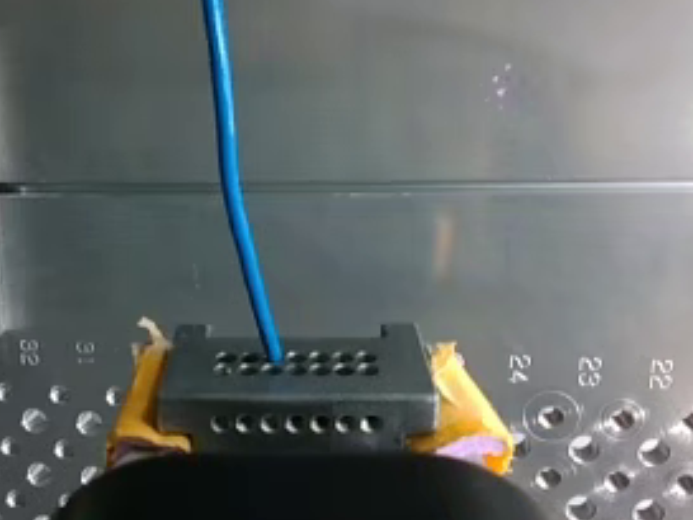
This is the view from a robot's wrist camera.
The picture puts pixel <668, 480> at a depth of 24.1 cm.
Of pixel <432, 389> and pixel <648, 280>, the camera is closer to pixel <432, 389>.
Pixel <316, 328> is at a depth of 24.1 cm.
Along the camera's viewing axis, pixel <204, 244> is 23.8 cm out.
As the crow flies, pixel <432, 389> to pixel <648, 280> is 13.3 cm.
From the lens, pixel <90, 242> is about 24.1 cm away.
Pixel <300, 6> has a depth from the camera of 22.1 cm.
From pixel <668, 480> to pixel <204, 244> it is 15.9 cm.
